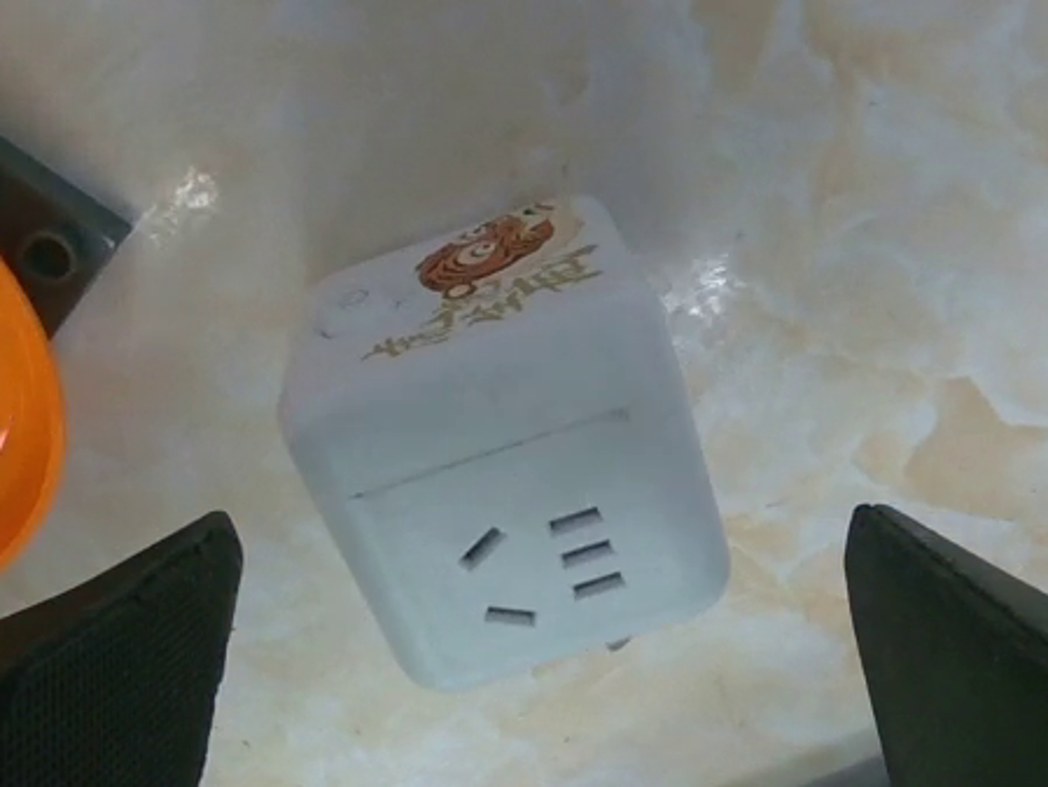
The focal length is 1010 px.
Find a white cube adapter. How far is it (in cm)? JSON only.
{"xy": [486, 423], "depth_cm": 13.9}
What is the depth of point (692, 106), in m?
0.180
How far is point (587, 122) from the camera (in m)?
0.179
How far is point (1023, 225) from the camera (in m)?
0.197
